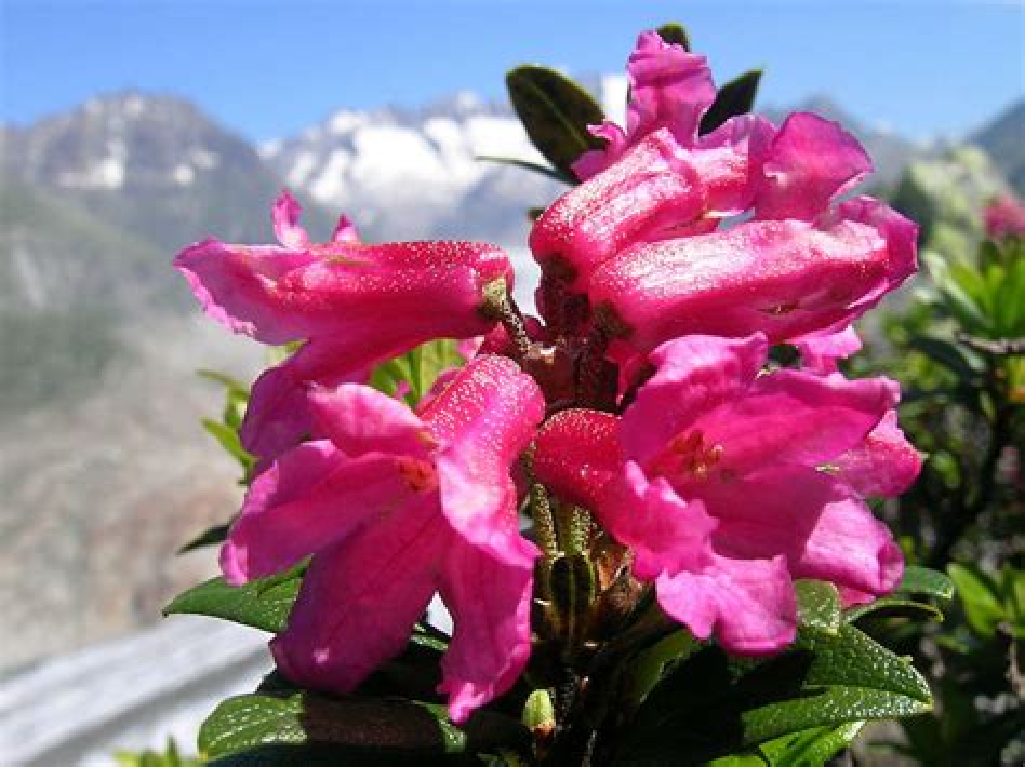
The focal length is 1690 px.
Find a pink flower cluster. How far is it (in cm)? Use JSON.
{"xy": [578, 396], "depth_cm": 8.7}
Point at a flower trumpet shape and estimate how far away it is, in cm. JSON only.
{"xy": [738, 487], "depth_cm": 8.5}
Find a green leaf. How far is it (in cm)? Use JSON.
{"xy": [243, 601], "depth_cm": 9.3}
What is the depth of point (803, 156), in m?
0.090
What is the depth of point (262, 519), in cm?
7.9
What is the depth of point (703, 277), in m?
0.085
